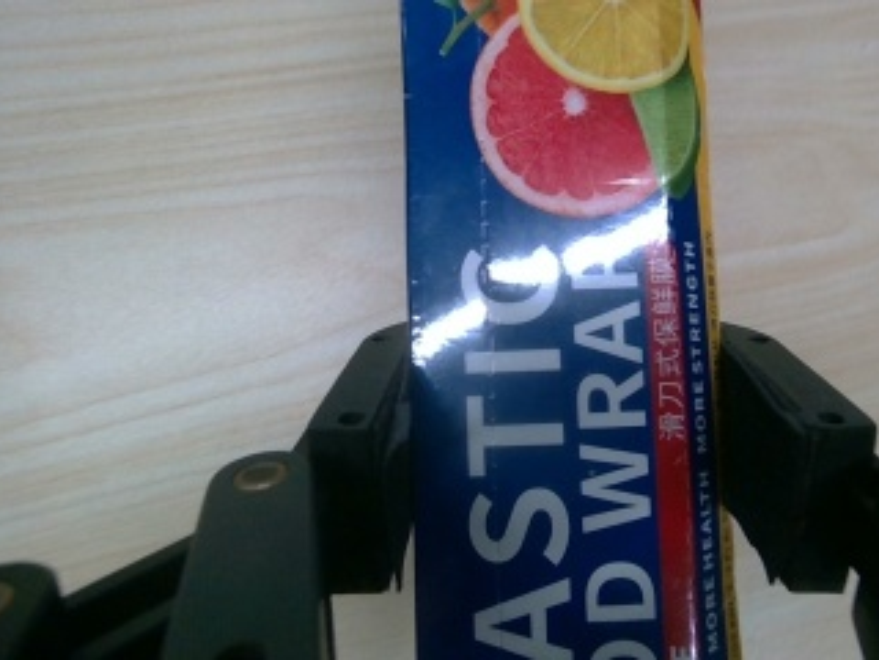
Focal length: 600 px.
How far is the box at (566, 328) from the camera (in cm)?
8.9
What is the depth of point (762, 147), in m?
0.155
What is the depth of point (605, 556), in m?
0.083
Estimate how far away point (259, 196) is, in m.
0.135
